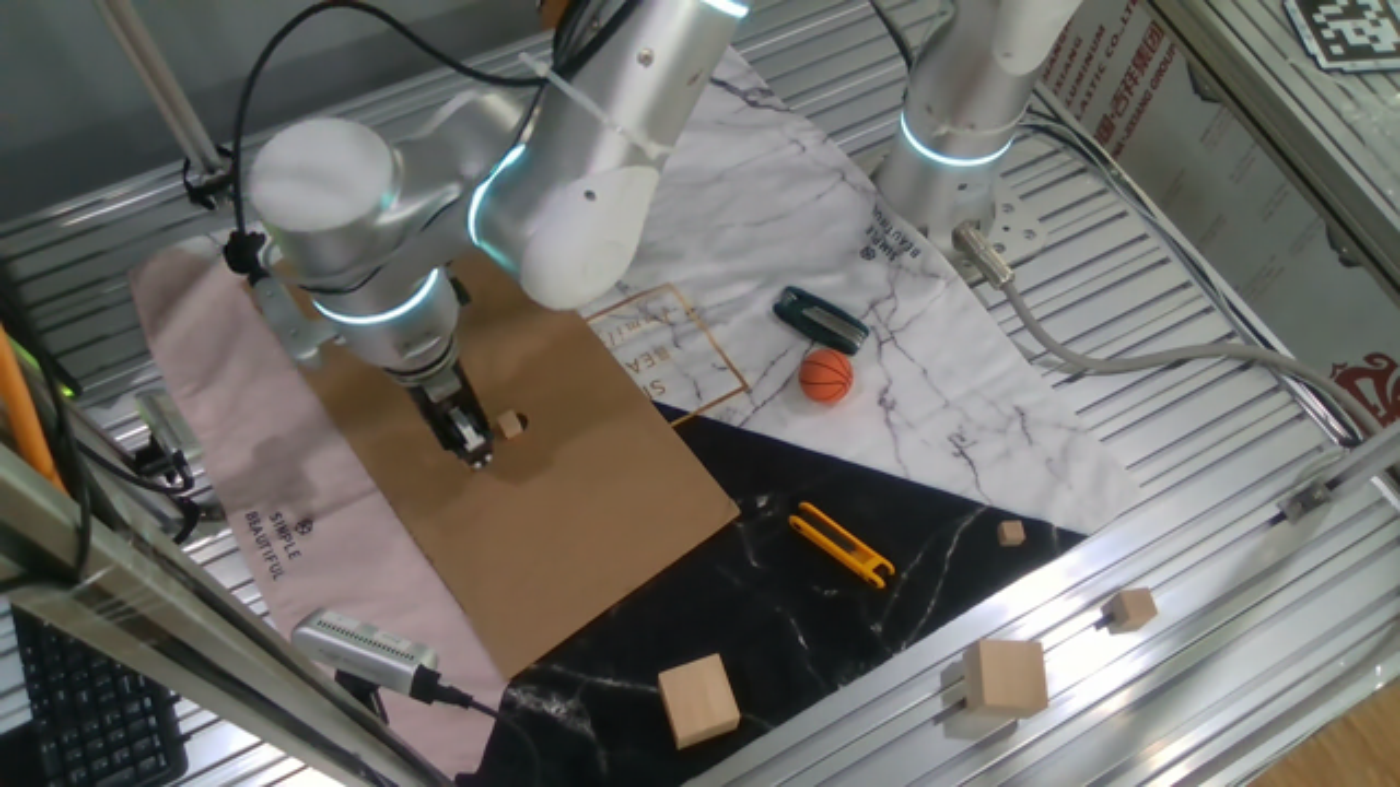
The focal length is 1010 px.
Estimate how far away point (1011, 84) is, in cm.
98.5
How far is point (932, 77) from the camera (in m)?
1.015
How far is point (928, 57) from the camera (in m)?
1.016
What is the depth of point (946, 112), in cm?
102.9
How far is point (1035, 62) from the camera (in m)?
0.975
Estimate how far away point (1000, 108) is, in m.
1.012
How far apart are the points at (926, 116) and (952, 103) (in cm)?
4.0
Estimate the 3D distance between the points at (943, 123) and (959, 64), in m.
0.074
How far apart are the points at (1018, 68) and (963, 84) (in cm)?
5.3
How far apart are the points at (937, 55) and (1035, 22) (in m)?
0.117
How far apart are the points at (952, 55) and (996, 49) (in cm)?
5.2
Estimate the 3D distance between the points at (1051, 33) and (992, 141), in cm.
13.7
